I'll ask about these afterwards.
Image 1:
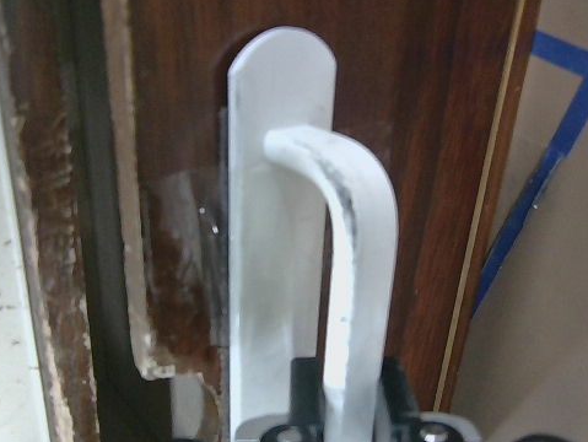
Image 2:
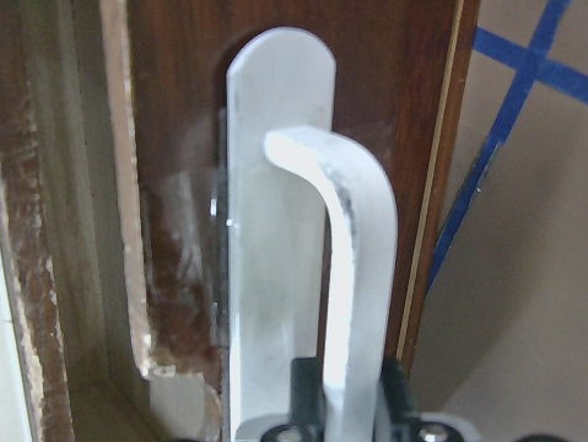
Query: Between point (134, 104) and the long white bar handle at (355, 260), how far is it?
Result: about 0.056 meters
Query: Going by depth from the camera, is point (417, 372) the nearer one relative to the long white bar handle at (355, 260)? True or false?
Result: false
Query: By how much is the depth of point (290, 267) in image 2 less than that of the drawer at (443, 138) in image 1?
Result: 0.084 meters
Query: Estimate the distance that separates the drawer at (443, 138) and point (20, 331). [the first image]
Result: about 0.167 meters
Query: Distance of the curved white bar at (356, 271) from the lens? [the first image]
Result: about 0.116 meters
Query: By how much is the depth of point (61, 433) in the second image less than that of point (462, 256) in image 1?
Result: 0.067 meters
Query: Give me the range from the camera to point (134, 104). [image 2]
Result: about 0.120 meters
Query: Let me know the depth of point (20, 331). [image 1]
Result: about 0.157 meters
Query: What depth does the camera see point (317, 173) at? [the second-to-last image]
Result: about 0.116 meters
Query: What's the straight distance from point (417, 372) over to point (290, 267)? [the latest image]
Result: about 0.222 meters
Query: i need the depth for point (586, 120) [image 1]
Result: about 0.232 meters
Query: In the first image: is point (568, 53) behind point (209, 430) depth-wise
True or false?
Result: true
